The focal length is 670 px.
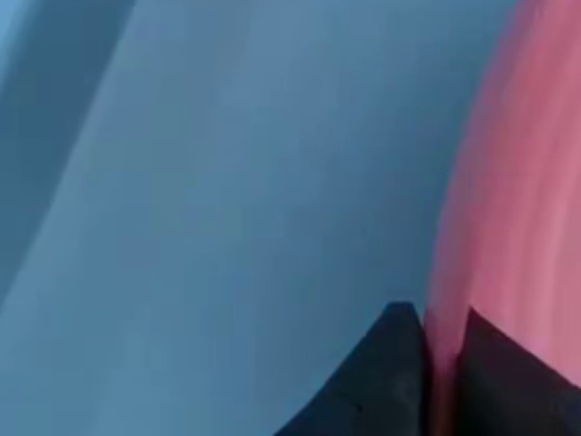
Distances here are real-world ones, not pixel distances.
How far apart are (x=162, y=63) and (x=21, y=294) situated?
0.061 m

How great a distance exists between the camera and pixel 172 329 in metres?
0.158

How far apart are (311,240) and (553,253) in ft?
0.216

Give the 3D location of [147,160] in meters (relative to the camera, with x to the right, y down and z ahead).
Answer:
(-0.032, -0.013, 0.158)

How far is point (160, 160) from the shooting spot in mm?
159

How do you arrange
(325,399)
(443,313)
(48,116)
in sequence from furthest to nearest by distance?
(48,116), (443,313), (325,399)

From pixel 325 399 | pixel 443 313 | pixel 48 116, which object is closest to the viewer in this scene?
pixel 325 399

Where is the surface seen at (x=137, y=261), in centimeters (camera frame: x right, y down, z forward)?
(-3.5, 1.0, 15.7)

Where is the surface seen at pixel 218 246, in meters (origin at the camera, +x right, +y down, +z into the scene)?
(-0.017, 0.007, 0.161)

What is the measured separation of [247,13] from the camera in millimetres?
164

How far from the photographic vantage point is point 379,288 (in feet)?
0.549

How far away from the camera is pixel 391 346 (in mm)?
86

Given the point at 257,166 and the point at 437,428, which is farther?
the point at 257,166

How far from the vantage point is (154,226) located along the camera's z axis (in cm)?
15.8

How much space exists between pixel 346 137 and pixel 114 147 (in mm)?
55

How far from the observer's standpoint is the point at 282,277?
0.164 m

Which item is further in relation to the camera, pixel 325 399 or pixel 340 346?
pixel 340 346

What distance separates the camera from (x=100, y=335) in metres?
0.155

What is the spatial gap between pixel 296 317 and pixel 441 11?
8.8 centimetres

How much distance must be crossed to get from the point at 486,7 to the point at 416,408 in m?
0.135

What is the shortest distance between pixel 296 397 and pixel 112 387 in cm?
4.3

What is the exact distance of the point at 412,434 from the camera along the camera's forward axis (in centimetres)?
6.5
